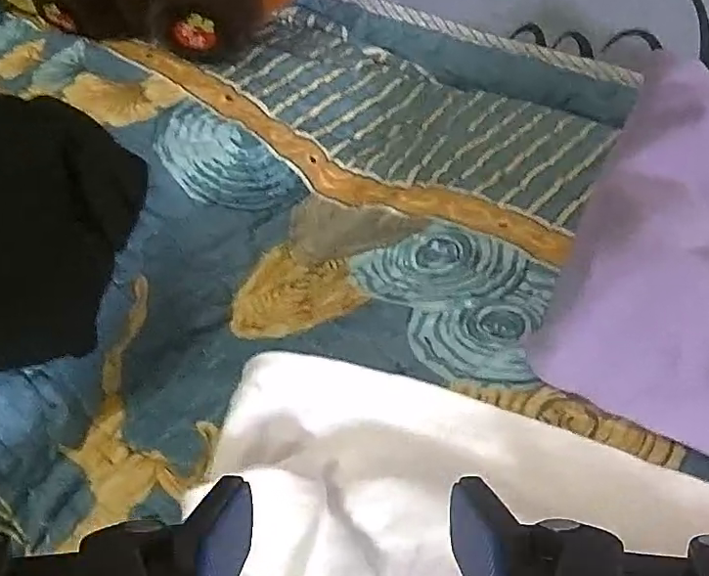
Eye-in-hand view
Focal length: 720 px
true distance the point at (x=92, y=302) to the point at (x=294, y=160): 6.1 inches
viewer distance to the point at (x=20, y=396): 11.8 inches
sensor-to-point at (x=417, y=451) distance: 9.7 inches
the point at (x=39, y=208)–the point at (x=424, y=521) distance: 9.4 inches
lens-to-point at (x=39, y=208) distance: 13.1 inches
